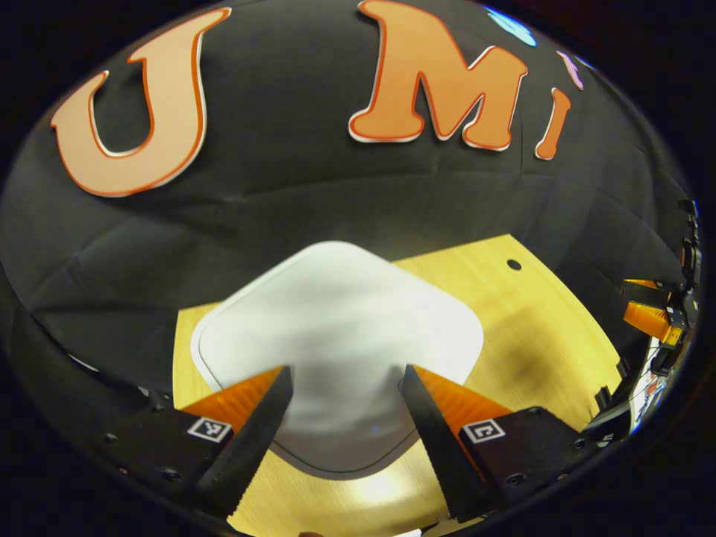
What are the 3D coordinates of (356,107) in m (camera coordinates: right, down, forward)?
(0.001, -0.235, 0.243)

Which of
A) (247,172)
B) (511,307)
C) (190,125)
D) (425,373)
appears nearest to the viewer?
(425,373)

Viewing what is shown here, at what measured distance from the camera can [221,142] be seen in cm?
21.9

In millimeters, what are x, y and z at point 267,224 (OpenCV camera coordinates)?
(-149, -85, 372)

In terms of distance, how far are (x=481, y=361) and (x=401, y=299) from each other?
0.391m

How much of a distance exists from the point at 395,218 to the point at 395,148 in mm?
189

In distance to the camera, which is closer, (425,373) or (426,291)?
(425,373)

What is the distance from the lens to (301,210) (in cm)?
37.5

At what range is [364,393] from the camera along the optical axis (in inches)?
6.13

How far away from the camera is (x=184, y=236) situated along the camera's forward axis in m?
0.326

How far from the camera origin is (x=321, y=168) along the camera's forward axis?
0.315 metres

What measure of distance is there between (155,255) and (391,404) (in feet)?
1.499

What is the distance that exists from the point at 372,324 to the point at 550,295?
2.407 ft

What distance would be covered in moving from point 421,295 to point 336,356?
4.18 inches

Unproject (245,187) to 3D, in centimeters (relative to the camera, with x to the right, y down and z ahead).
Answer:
(-15.7, -13.2, 29.4)

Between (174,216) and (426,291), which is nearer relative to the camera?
(426,291)

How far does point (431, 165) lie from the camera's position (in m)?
0.384

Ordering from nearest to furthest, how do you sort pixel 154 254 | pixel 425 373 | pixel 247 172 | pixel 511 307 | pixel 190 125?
pixel 425 373, pixel 190 125, pixel 247 172, pixel 154 254, pixel 511 307

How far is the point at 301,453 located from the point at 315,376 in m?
0.071

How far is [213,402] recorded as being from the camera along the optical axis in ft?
0.274

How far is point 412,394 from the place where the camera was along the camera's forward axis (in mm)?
125

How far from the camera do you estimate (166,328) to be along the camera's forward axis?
499 mm

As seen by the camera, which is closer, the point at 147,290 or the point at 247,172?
the point at 247,172
